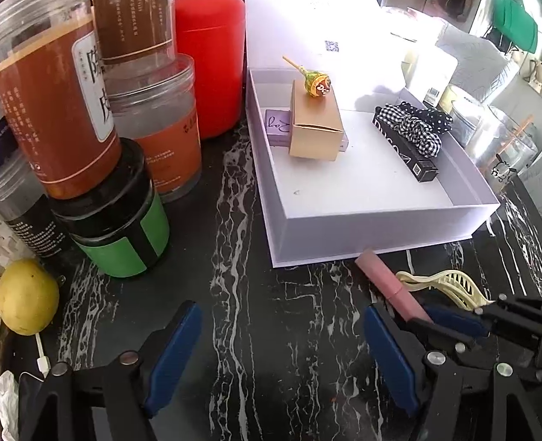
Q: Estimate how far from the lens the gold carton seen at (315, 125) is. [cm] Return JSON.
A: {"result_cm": 20.7}
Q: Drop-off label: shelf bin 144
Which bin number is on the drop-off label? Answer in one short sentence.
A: The drop-off label says bin 144.
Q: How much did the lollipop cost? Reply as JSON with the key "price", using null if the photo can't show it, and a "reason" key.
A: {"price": null, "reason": "The photo can't show what it cost."}
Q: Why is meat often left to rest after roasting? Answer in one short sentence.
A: Resting helps the meat keep its juices when it is cut.
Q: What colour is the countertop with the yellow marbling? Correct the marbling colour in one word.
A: White
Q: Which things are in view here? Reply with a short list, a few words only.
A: Jars, open box, small cartons, lollipop, scrunchie, gripper
